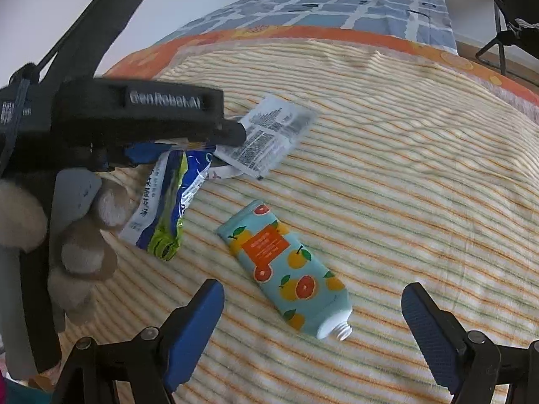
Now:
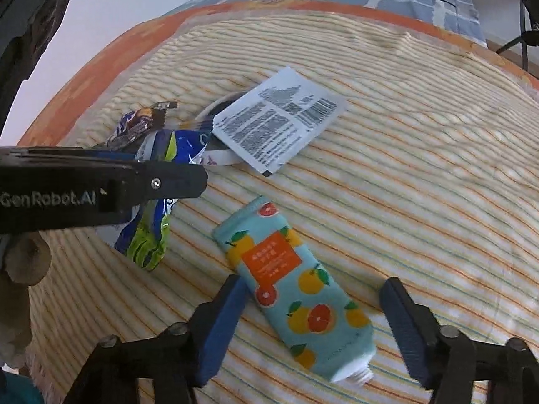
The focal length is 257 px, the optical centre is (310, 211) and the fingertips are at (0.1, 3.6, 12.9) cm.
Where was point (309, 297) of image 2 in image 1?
[296, 271]
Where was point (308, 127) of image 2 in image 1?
[289, 138]
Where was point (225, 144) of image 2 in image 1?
[226, 161]
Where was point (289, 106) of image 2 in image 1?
[274, 125]
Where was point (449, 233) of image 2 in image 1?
[412, 217]
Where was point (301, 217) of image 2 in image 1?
[288, 212]
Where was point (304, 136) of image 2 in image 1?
[286, 146]
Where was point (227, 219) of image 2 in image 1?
[230, 218]
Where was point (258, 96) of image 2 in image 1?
[249, 121]
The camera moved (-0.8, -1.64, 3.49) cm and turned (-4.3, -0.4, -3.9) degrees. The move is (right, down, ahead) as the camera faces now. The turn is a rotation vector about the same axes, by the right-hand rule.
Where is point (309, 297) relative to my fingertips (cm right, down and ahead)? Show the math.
In image 1: (296, 271)
Lens distortion: small
Corrected for the turn = (296, 271) rotated by (4.3, 0.4, 3.9) degrees = (295, 250)
Disparity in y = 250 - 297 = -47 px
Pixels from centre = 250 - 211 = 39 px
Depth = (focal length · move down - pixels from centre · move ahead) / disparity = (257 · (-1.64) - 39 · 3.49) / (-47) = (-421.48 - 136.11) / (-47) = -557.59 / (-47) = 11.9 cm
Right of the camera = (x - centre x) · depth / focal length = (309 - 310) · 11.9 / 257 = 0.0 cm
Down from the camera = (y - centre y) · depth / focal length = (297 - 211) · 11.9 / 257 = 4.0 cm
From the fingertips = (right, down, depth) - fingertips = (0.0, 4.0, 11.9) - (0.1, 3.6, 12.9) = (-0.1, 0.4, -1.0) cm
Between the fingers? yes
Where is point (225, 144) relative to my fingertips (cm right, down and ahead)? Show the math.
In image 1: (226, 161)
Lens distortion: small
Corrected for the turn = (226, 161) rotated by (4.3, 0.4, 3.9) degrees = (231, 135)
Disparity in y = 135 - 144 = -9 px, too small to triangulate
Estimated depth ≈ 14.5 cm
Right of the camera ≈ -5.1 cm
Down from the camera ≈ -4.1 cm
From the fingertips = (right, down, depth) - fingertips = (-5.1, -4.1, 14.5) - (0.1, 3.6, 12.9) = (-5.2, -7.7, 1.6) cm
Between the fingers? no
